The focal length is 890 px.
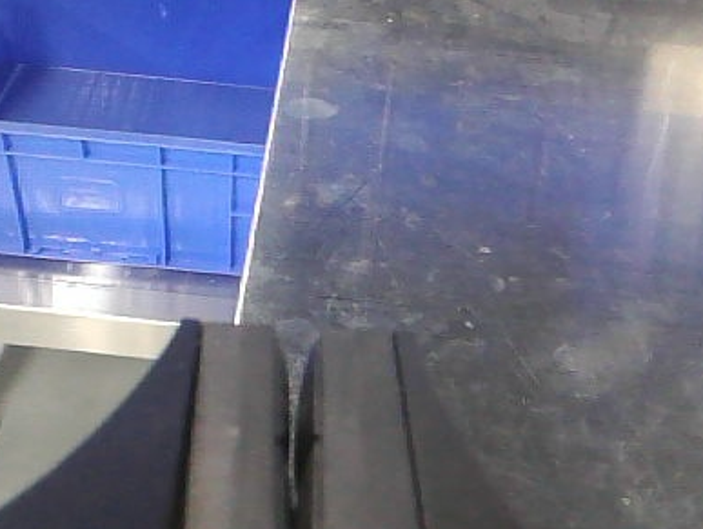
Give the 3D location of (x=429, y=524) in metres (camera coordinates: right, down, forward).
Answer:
(0.007, 0.023, 0.083)

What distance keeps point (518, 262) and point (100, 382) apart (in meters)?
1.04

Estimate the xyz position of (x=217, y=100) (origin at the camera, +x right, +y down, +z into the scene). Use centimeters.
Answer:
(-16.5, -20.4, 110.0)

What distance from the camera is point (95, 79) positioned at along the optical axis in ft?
3.63

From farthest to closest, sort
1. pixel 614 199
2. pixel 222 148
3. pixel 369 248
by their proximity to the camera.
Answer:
1. pixel 222 148
2. pixel 614 199
3. pixel 369 248

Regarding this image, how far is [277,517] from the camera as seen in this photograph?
0.08m

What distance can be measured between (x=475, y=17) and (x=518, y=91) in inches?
2.68

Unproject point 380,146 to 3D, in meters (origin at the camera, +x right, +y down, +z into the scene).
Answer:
(0.014, -0.054, 0.411)

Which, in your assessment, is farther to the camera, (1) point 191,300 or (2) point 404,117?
(1) point 191,300

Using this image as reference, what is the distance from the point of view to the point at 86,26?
1066 mm

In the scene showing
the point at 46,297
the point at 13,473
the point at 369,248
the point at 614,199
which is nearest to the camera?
the point at 369,248

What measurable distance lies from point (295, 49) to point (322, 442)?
0.39 metres

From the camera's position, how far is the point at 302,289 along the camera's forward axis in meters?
0.35

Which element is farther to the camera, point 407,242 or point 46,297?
point 46,297

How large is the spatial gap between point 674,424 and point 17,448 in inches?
42.20

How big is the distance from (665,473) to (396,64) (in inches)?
9.38

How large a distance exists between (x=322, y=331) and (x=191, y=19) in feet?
2.65

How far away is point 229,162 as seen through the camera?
0.78 metres

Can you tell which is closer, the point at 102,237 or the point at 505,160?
the point at 505,160

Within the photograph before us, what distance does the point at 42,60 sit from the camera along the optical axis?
110.4cm

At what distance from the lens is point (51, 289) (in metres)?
0.85

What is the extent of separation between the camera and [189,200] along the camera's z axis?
826 mm

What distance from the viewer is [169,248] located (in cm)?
87.6
